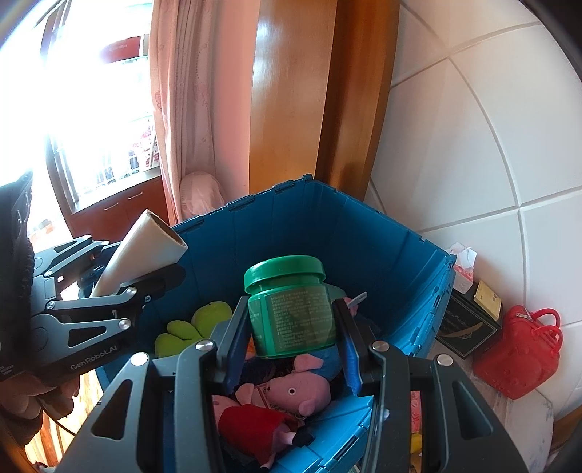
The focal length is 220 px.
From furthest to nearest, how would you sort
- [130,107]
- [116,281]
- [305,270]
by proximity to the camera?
[130,107] → [116,281] → [305,270]

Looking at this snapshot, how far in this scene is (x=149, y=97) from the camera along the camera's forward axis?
29.84 inches

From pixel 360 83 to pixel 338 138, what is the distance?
6.67 inches

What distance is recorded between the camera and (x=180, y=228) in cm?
35.0

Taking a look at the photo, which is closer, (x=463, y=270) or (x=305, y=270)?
(x=305, y=270)

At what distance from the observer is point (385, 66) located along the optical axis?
36.0 cm

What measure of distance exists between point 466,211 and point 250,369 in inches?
25.57

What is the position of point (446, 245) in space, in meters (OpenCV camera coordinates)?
(0.460, -0.002, 0.542)

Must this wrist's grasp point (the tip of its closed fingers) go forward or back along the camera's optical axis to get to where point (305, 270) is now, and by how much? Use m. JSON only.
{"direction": "back", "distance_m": 0.033}

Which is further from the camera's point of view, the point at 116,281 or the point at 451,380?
the point at 116,281

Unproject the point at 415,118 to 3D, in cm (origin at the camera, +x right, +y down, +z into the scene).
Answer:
(33.3, -33.9, 45.6)

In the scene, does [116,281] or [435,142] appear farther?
[435,142]

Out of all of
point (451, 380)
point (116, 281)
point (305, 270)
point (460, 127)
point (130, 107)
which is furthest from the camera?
point (130, 107)

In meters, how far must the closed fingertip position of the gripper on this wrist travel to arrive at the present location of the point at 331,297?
0.441

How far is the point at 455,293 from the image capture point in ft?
1.482

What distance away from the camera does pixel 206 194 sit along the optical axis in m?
1.104

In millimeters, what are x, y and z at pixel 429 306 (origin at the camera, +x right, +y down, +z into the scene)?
(206, 90, 279)

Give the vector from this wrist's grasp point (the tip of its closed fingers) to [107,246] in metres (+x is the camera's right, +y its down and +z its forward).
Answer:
(-0.151, -0.036, 0.008)

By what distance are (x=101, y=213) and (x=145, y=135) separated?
0.595 metres

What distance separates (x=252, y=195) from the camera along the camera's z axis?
0.441 metres

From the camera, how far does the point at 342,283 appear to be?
0.603 meters

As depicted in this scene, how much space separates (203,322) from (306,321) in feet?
1.247

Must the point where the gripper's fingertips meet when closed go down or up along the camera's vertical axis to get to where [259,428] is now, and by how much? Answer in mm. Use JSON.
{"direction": "down", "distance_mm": 230}

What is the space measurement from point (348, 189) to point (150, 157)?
1.410 metres

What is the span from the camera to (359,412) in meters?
0.184

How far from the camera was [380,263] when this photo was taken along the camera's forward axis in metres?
0.502

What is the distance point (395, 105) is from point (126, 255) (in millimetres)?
663
